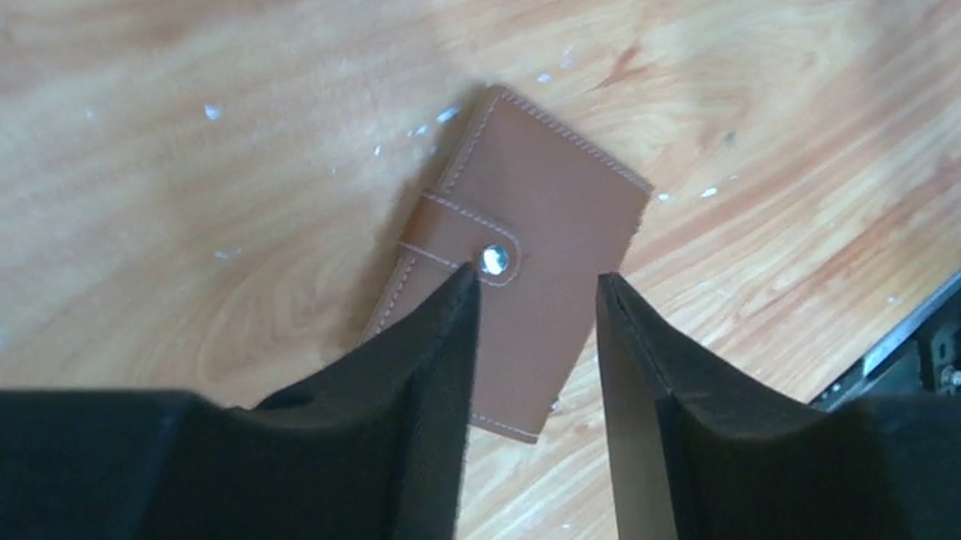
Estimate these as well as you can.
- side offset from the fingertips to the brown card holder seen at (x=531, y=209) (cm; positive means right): -0.4
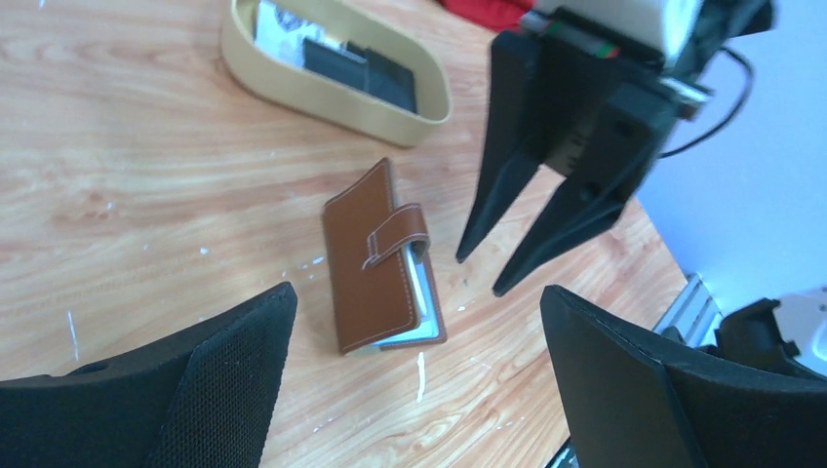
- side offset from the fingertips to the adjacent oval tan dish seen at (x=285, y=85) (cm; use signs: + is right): -9.8
